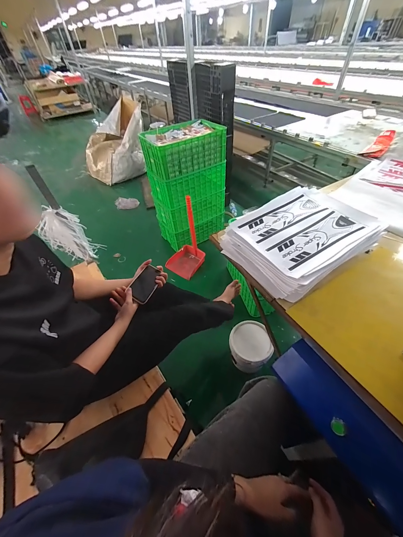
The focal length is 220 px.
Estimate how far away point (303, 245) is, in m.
0.58
